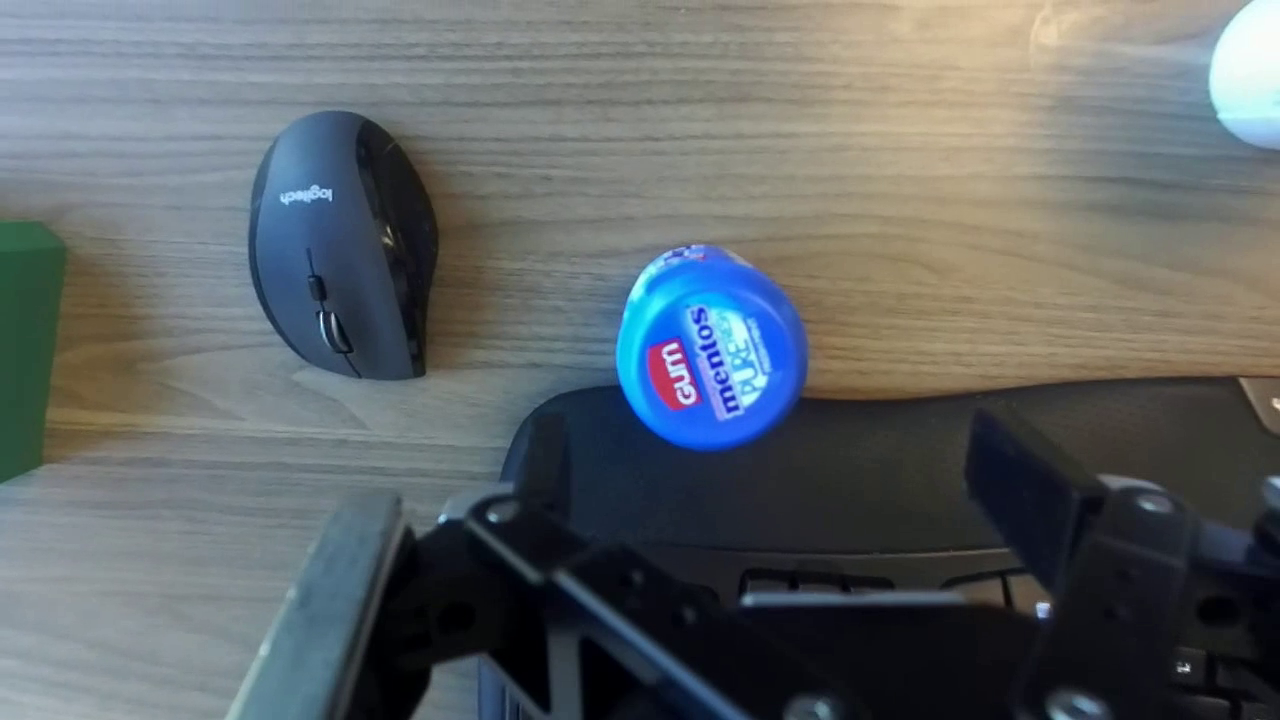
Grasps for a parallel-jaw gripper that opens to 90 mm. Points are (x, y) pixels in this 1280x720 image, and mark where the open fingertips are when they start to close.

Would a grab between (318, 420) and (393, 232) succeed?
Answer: No

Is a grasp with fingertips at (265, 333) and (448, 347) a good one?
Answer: Yes

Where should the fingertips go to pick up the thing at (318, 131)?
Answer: [[247, 268], [458, 240]]

